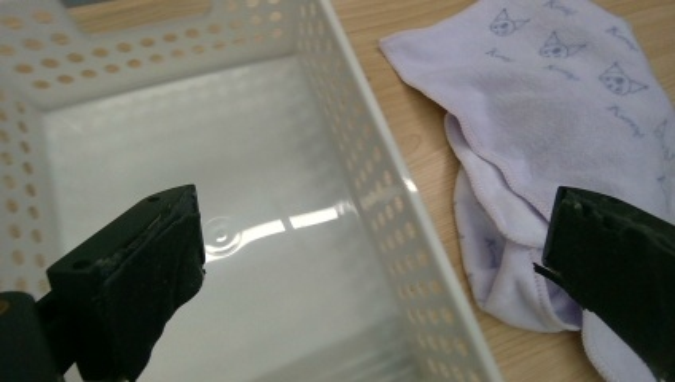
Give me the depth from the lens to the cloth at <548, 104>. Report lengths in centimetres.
23.8 centimetres
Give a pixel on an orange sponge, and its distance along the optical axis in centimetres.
I don't see any orange sponge in this image.
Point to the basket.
<374, 159>
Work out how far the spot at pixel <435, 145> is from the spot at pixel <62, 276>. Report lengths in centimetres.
25.6 centimetres
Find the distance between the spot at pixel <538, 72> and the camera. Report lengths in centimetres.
25.0 centimetres
